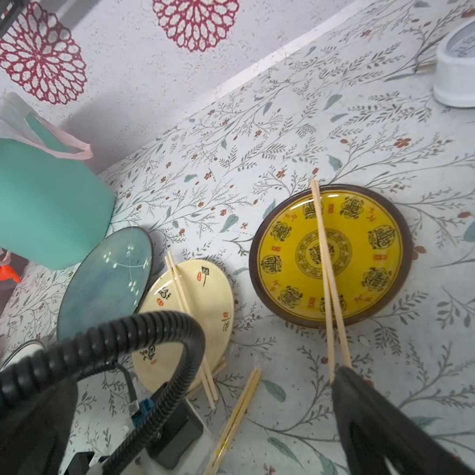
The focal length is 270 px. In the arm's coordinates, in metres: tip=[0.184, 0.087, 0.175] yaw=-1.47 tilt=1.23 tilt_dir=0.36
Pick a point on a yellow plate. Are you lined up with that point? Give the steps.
Yellow plate: pixel (280, 230)
Going straight down, the gripper lands at: (207, 384)
Offset right in the picture ≈ -0.008 m, ignoring height (the point only appears right of the landing spot because of the viewpoint)
Offset up in the picture ≈ 0.183 m
Picture right, in the arm's axes = (cos(yaw), sin(yaw)) = (cos(-1.47), sin(-1.47)) = (0.101, -0.995)
Picture up, in the arm's axes = (-sin(yaw), cos(yaw)) = (0.995, 0.101)
Move = offset right × picture right + offset up × picture up = -0.008 × (0.101, -0.995) + 0.183 × (0.995, 0.101) = (0.181, 0.026) m
Target = tip + move = (0.184, 0.087) + (0.181, 0.026) = (0.365, 0.113) m
Length of the move = √(0.181² + 0.026²) = 0.183 m
Lined up (within 0.02 m)? 0.183 ≥ 0.02, so no
